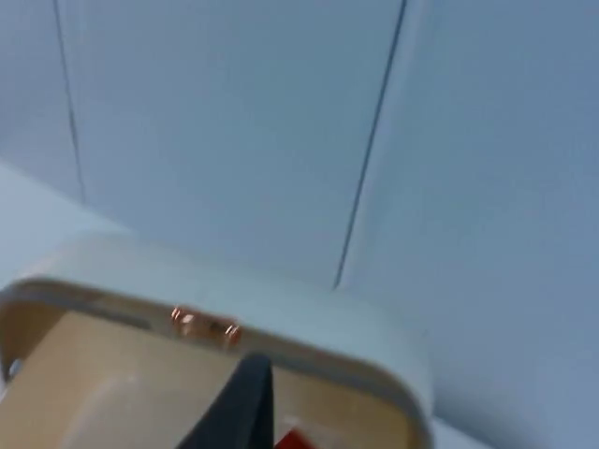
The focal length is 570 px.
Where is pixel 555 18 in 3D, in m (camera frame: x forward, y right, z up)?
(0.401, 0.179, 0.156)

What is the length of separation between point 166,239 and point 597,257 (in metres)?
0.510

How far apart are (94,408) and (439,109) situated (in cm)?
44.0

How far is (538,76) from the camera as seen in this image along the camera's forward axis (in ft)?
1.415

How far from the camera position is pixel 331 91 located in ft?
1.701

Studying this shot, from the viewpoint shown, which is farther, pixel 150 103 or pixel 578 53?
pixel 150 103

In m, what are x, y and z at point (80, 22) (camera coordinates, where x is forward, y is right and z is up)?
(0.621, -0.235, 0.236)

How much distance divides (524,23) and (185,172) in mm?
400

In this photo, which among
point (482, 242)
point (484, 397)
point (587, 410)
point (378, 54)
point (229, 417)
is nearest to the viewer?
point (229, 417)

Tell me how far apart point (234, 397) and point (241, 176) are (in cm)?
54.9

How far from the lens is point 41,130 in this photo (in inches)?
29.94

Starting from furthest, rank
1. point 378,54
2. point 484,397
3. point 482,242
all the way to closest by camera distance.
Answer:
point 484,397 > point 482,242 > point 378,54

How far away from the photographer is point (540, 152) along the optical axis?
1.524 feet

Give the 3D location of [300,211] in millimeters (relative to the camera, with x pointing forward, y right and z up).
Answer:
(618, 3, 32)

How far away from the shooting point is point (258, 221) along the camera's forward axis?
65.8 cm

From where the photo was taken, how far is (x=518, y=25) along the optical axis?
41.6 centimetres

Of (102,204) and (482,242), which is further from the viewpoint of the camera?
(102,204)

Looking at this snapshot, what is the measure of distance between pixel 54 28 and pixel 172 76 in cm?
16.2

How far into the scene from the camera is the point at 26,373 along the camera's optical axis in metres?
0.474

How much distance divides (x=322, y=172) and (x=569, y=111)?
0.755ft

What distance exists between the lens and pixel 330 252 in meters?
0.630

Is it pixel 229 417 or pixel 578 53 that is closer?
pixel 229 417

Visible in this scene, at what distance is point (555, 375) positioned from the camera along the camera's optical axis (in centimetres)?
58.4
